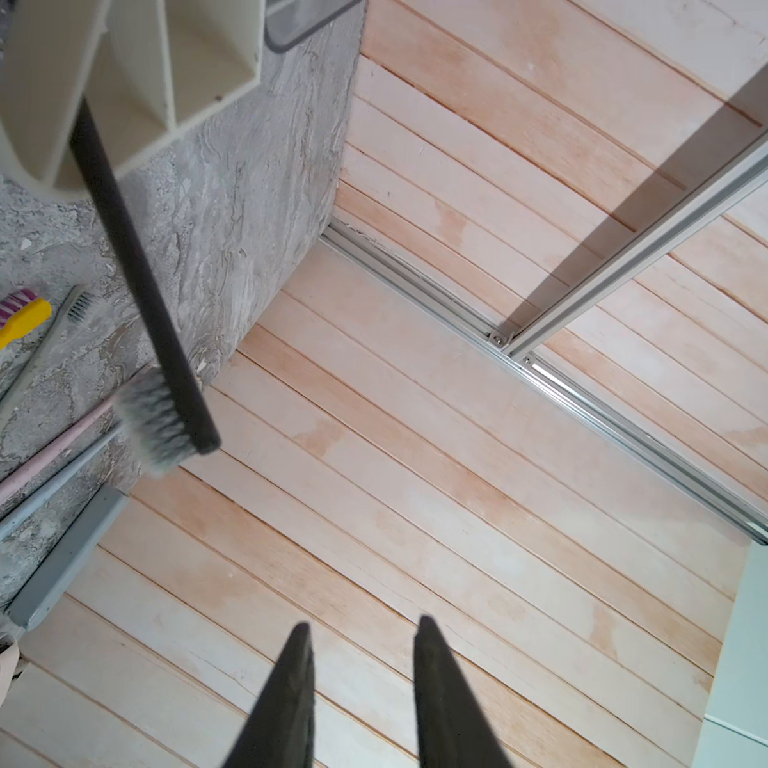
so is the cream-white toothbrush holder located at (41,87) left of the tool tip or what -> Yes
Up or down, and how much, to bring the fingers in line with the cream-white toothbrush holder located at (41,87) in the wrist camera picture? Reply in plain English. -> I'd say 9.8 cm up.
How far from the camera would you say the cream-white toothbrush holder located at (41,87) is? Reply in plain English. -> 7.3 cm from the camera.
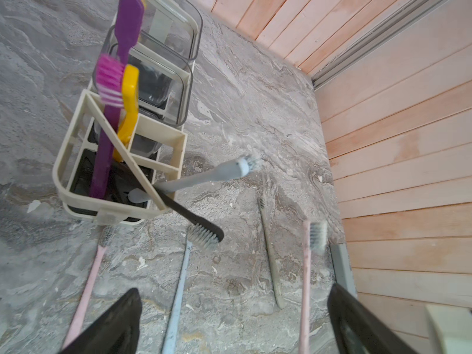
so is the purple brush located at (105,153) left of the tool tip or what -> Yes
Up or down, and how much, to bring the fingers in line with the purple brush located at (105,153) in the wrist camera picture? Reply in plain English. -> I'd say 3.1 cm up.
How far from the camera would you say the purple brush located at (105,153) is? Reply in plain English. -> 16.9 cm from the camera.
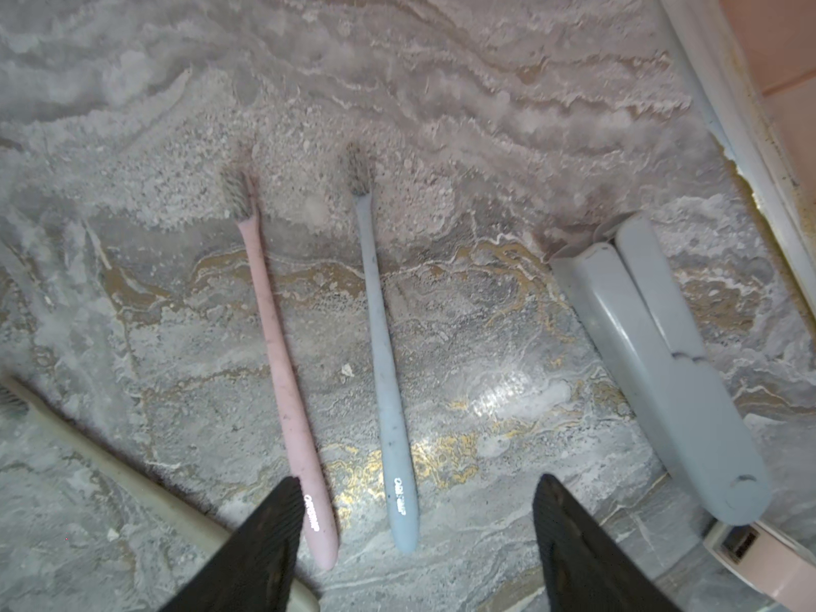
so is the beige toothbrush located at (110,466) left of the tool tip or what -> Yes
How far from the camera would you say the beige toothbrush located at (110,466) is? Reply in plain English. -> 16.3 cm from the camera.
